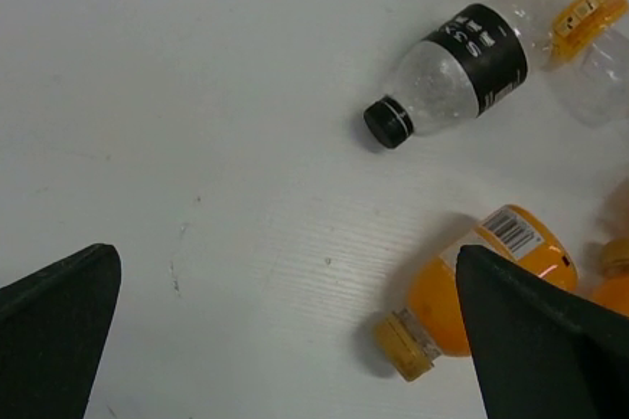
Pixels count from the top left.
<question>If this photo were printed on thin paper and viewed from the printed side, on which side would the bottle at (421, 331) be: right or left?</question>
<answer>Right</answer>
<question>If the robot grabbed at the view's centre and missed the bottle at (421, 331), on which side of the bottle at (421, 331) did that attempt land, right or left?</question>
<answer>Left</answer>
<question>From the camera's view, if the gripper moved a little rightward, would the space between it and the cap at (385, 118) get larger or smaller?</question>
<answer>Smaller</answer>
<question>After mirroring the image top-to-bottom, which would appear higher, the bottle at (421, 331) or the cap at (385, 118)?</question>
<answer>The bottle</answer>
